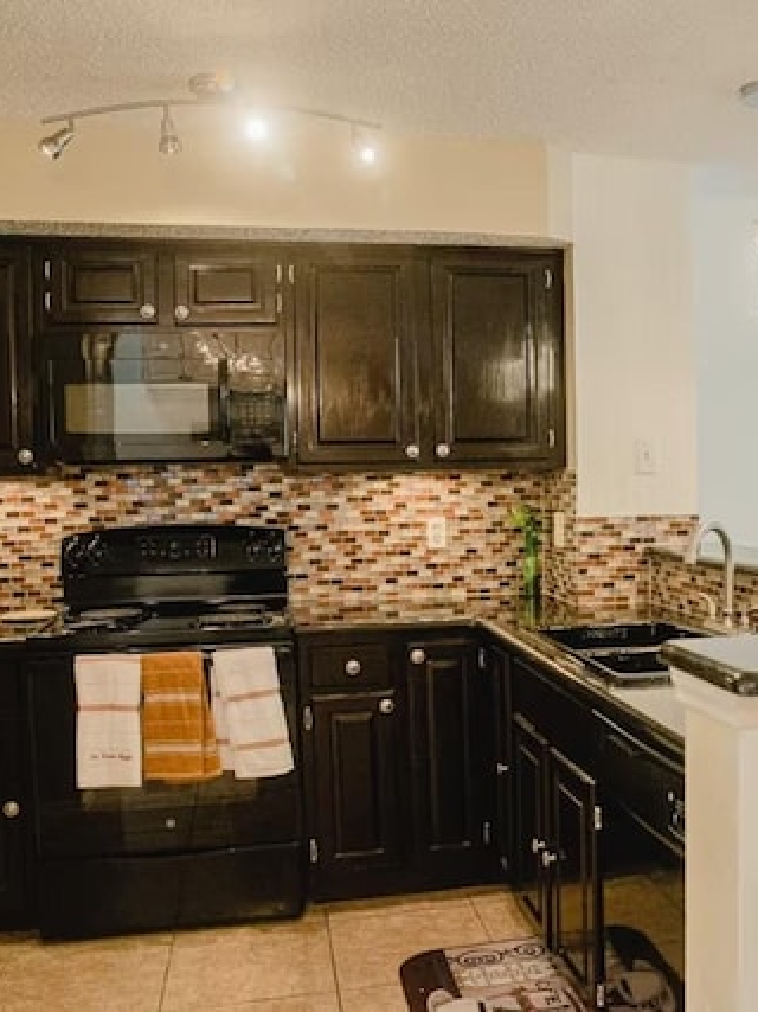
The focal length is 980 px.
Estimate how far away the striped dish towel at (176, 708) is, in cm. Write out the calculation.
Edge pixels: (177, 650), (182, 782)
True size: about 38.5 cm
Size in pixels = sqrt((182 - 177)^2 + (782 - 650)^2) = 132 px
Distance = focal length * true size / size in pixels = 980 * 38.5 / 132 = 285.8 cm
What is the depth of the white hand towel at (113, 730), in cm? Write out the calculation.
Edge pixels: (107, 653), (110, 788)
True size: about 39.1 cm
Size in pixels = sqrt((110 - 107)^2 + (788 - 653)^2) = 135 px
Distance = focal length * true size / size in pixels = 980 * 39.1 / 135 = 283.8 cm
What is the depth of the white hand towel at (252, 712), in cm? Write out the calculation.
Edge pixels: (239, 647), (259, 779)
True size: about 39.8 cm
Size in pixels = sqrt((259 - 239)^2 + (779 - 647)^2) = 134 px
Distance = focal length * true size / size in pixels = 980 * 39.8 / 134 = 291.1 cm
